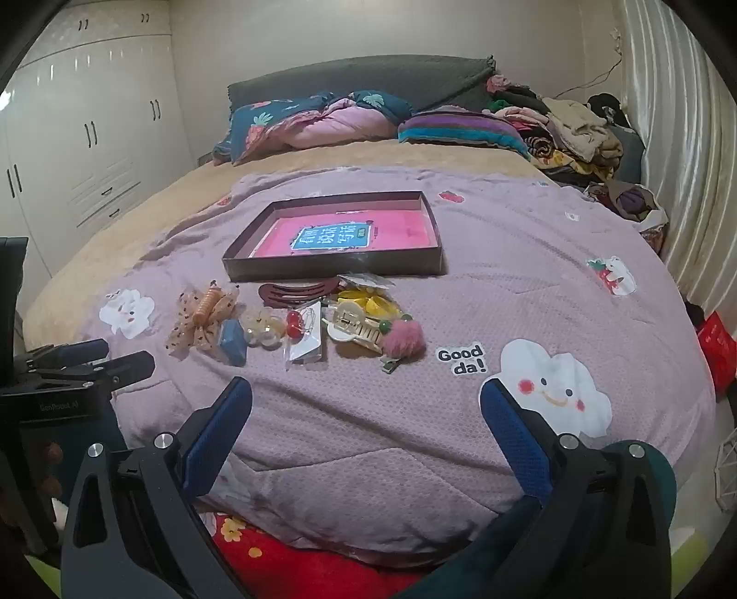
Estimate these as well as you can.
- what depth is the surface at (438, 89) at
- 1.590 metres
- what depth is the surface at (298, 314) at
- 0.297 metres
- what depth is the surface at (397, 326) at
- 0.260 metres
- what depth is the surface at (571, 349) at
- 0.242 metres
- what depth is the surface at (539, 249) at
- 0.379 metres
